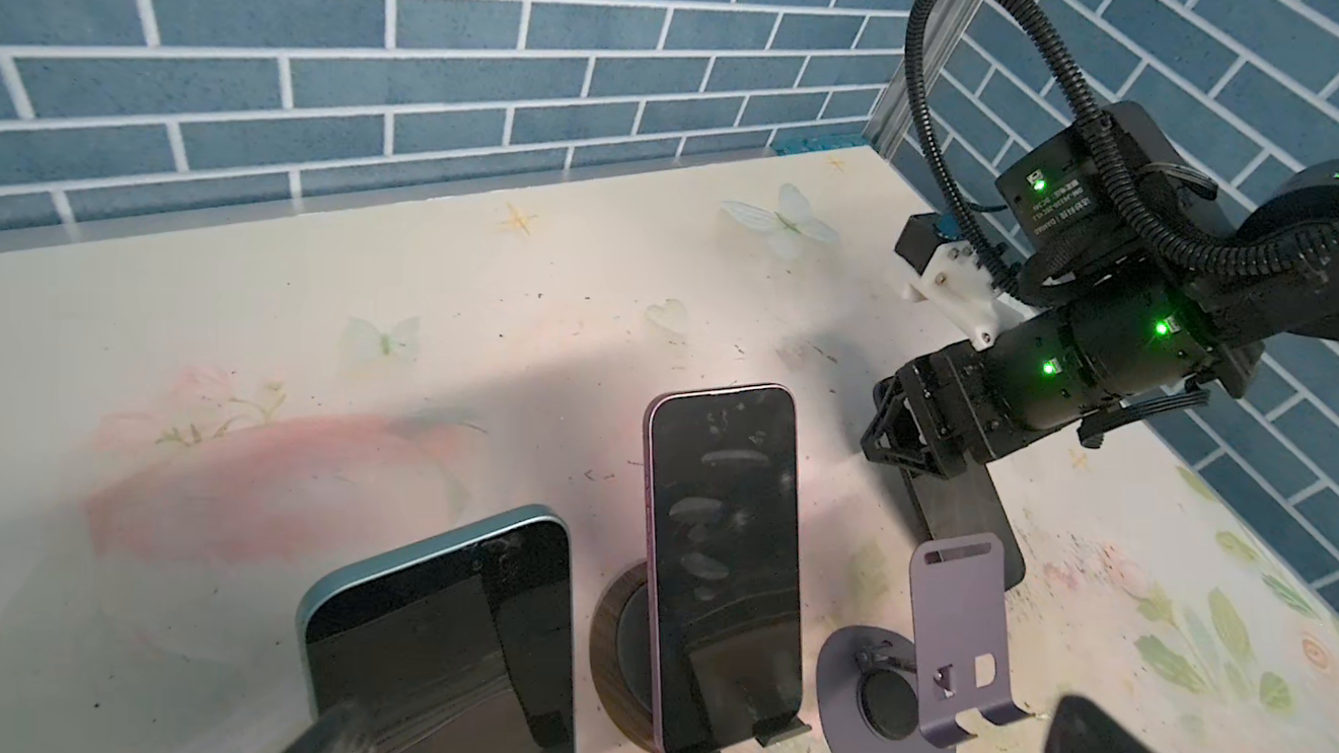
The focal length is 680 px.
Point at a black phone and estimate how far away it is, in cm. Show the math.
Location: (720, 441)
Edges: (718, 390), (728, 745)
Size in pixels = √((728 − 718)² + (745 − 390)²) = 355 px
Actual size ≈ 14.4 cm
Distance from the camera = focal length × actual size / size in pixels = 680 × 14.4 / 355 = 27.6 cm
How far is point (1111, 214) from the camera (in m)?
0.311
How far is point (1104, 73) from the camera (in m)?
0.640
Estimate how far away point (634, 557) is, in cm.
37.6
